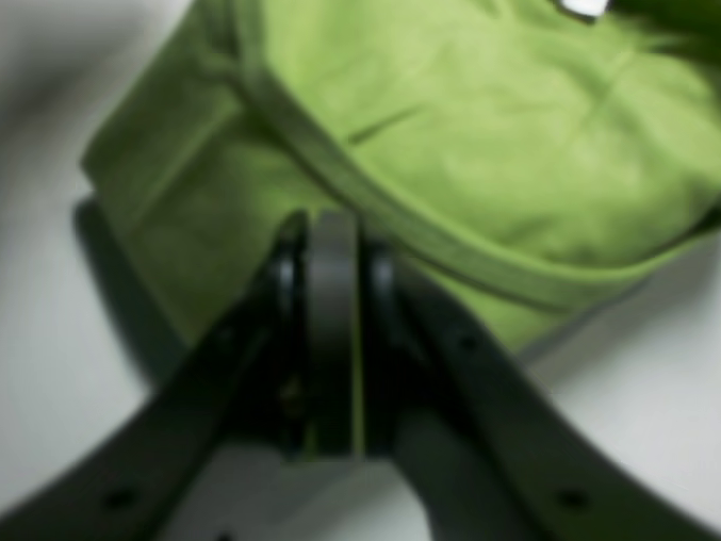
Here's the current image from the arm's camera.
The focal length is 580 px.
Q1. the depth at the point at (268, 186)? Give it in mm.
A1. It's 129 millimetres away.

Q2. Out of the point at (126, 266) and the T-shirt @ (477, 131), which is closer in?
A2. The T-shirt @ (477, 131) is the nearer one.

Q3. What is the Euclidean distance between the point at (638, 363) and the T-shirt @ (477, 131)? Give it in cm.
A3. roughly 10.4 centimetres

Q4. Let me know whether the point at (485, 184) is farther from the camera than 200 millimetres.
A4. No.

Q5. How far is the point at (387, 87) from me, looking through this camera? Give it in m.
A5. Depth: 0.138 metres.

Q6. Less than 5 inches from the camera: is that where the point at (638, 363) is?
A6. No.

